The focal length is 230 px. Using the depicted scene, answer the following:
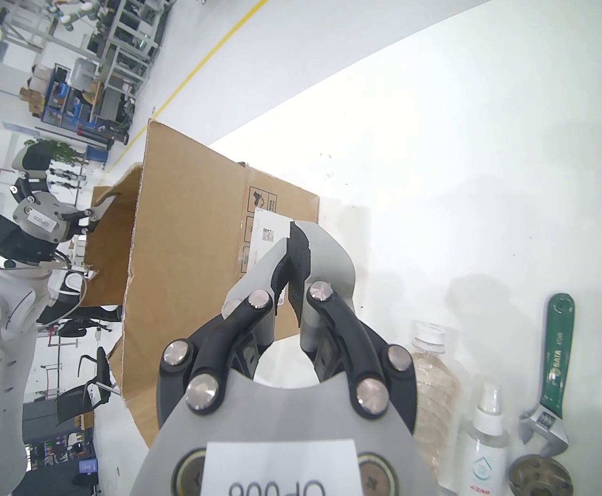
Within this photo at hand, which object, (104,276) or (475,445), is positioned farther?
(104,276)

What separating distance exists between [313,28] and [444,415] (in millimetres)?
1859

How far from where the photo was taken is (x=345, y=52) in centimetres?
114.8

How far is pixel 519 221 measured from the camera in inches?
8.47

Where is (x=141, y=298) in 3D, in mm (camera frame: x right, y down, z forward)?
(-122, 48, 178)

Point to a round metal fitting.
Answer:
[540,474]

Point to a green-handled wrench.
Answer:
(557, 347)

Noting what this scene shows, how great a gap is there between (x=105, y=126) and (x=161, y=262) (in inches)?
240.24

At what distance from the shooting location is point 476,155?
0.810 feet

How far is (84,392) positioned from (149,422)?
2.90 m

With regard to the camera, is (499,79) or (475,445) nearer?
(475,445)

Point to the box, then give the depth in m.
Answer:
[188, 212], 0.210 m

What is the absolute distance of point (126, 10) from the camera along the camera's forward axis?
11.763ft

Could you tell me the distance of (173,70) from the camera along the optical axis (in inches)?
120.38

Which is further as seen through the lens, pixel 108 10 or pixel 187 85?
pixel 108 10

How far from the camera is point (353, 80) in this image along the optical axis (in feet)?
1.23

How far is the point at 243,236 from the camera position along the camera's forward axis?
0.27 meters

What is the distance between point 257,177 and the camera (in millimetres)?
283

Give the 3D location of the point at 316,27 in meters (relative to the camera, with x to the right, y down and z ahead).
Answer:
(0.150, -1.304, 1.306)

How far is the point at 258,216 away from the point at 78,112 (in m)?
7.05
